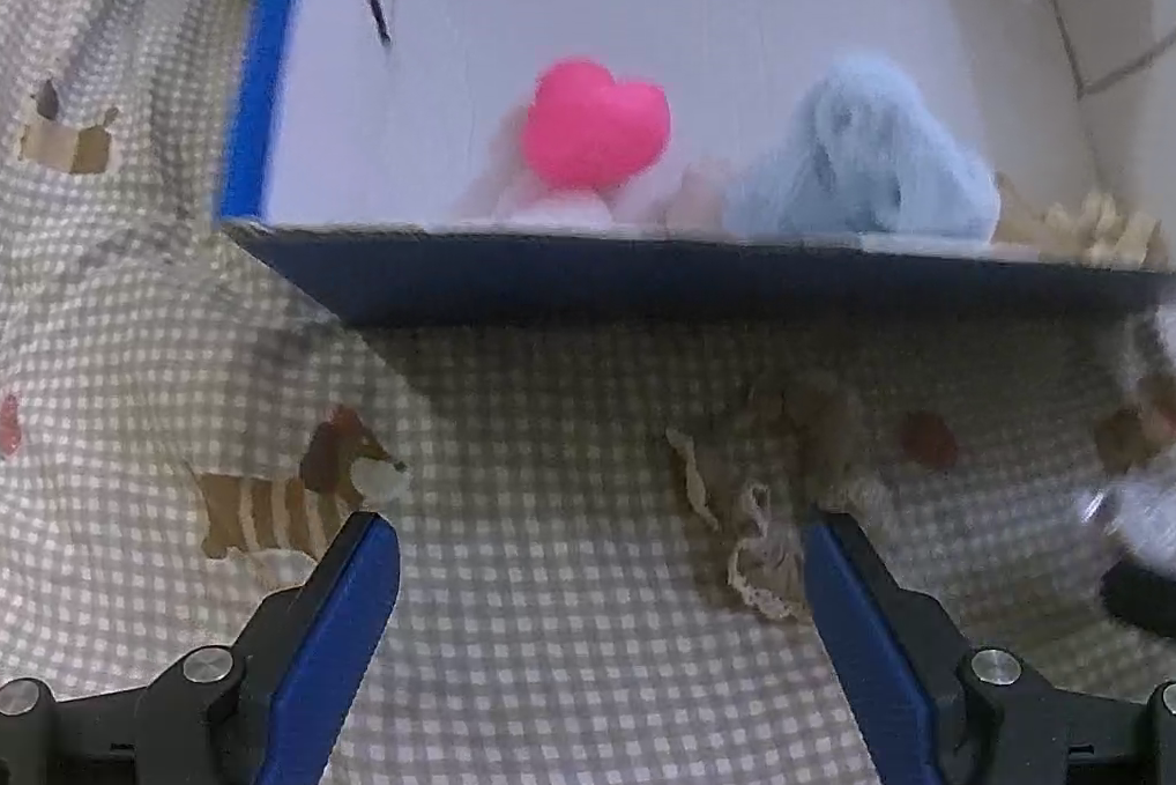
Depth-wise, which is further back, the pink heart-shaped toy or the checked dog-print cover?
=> the pink heart-shaped toy
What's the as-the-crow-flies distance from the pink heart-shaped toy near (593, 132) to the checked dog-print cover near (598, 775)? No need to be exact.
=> about 185mm
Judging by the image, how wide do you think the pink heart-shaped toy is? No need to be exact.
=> about 45mm
